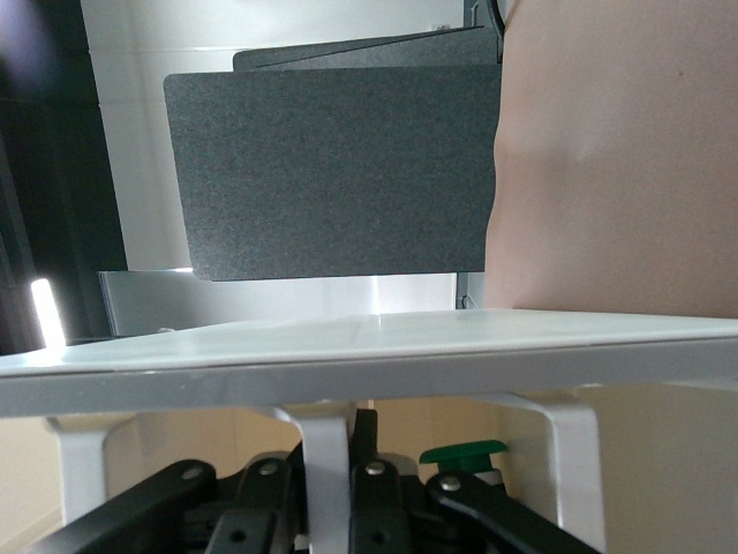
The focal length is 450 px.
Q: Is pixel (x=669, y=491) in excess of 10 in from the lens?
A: nope
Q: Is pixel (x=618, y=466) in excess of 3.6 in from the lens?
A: yep
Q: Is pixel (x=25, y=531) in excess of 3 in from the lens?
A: yep
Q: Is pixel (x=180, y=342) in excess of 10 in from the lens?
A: nope
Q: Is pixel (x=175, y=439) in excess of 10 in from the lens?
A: nope
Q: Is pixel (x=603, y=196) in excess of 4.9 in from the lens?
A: yep
